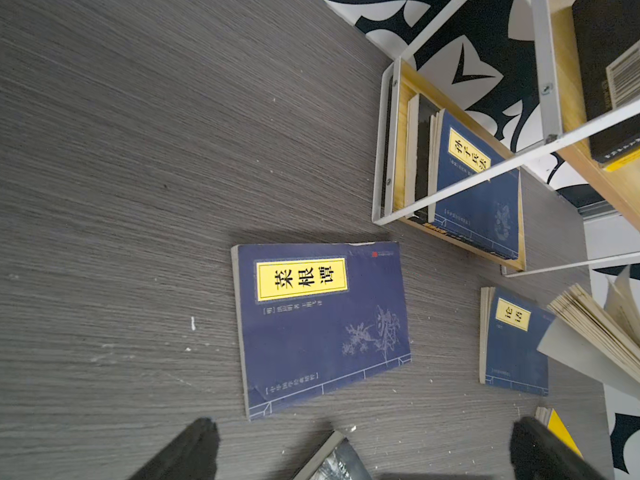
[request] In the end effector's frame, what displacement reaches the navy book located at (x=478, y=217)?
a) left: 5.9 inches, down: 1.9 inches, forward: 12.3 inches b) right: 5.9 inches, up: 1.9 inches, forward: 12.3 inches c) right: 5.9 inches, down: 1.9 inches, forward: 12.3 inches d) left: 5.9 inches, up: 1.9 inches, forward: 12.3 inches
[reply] c
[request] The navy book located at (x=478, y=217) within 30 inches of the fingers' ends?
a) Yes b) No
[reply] a
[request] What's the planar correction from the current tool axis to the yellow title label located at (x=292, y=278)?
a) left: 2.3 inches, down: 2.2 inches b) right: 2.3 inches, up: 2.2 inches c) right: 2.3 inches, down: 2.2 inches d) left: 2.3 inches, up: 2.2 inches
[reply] a
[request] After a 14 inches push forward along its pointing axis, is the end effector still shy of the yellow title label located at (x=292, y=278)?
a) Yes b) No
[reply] b
